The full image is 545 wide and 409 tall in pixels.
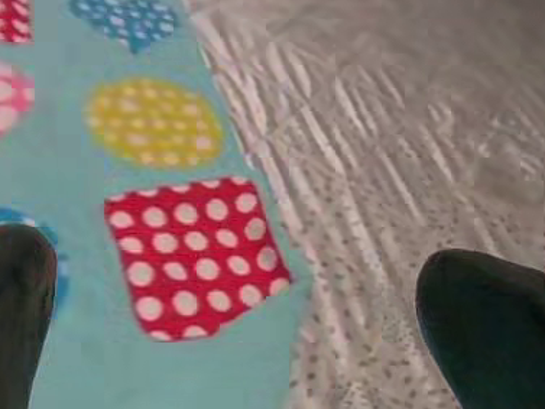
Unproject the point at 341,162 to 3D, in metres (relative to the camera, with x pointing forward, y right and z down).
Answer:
(0.622, 0.070, -0.043)

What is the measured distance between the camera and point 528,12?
46.78 inches

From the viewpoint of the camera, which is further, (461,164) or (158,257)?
(461,164)

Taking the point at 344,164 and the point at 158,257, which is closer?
the point at 158,257

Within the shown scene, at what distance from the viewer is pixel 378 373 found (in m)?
0.449

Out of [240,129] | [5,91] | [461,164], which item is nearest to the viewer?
[5,91]

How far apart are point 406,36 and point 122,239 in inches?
24.47

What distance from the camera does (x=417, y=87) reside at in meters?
0.799

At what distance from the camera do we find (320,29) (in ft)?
2.699

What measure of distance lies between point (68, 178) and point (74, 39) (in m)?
0.208

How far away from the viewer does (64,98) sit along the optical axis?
20.92 inches

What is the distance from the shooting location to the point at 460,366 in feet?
0.309

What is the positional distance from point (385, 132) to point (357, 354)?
0.316 metres

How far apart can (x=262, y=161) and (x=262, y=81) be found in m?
0.142

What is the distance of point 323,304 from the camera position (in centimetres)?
47.5

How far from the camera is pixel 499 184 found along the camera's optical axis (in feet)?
2.303

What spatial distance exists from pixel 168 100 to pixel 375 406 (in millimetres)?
345

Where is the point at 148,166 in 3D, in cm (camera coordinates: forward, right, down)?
(50.8, -10.9, -3.3)

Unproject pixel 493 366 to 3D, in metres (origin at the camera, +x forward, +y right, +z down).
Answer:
(0.085, 0.030, 0.023)

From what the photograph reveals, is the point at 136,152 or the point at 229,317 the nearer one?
the point at 229,317

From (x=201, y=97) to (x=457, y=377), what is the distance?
0.544 meters

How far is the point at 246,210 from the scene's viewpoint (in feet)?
1.662

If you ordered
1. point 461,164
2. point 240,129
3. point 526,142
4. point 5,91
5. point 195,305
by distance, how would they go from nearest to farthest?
point 195,305 → point 5,91 → point 240,129 → point 461,164 → point 526,142
